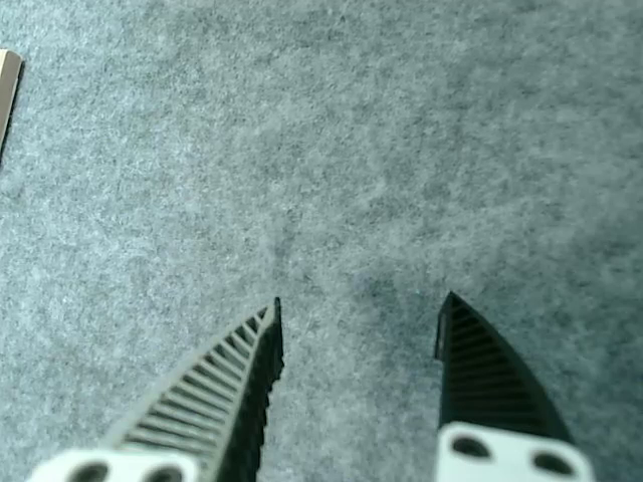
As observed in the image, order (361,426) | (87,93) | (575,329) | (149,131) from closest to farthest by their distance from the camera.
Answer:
(575,329) < (361,426) < (149,131) < (87,93)

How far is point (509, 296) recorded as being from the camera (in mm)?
131

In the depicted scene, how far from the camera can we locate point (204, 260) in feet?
0.581

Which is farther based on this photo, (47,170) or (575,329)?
(47,170)

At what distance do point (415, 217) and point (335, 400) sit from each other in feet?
0.213

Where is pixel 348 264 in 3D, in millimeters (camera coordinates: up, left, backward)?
(-8, -9, -153)

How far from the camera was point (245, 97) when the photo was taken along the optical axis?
180 millimetres

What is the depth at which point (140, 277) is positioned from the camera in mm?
190

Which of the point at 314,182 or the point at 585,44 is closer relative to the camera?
the point at 585,44

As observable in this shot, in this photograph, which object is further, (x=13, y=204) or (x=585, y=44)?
(x=13, y=204)

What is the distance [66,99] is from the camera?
225mm

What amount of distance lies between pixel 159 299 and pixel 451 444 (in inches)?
5.64

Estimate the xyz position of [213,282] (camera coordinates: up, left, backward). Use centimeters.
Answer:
(-1.5, 4.1, -17.4)

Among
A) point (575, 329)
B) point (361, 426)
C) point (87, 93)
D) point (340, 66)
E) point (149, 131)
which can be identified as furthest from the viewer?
point (87, 93)

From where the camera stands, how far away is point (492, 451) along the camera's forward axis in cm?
6.8

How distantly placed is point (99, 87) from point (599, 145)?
0.684 ft

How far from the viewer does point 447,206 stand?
0.142 metres

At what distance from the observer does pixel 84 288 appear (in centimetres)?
20.3

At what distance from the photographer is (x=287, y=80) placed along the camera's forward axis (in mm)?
173

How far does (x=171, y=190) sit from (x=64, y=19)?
12.5cm

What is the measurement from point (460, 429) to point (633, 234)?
0.085 meters

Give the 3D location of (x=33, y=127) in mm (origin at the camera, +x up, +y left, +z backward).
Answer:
(59, 147, -232)

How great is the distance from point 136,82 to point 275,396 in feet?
0.497
